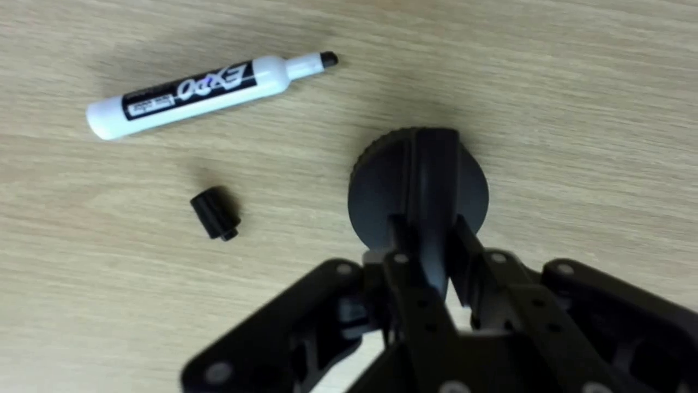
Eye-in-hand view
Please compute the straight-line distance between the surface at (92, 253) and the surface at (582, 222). about 0.278 m
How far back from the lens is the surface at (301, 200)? about 0.216 m
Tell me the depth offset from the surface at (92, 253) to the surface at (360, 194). about -0.048 m
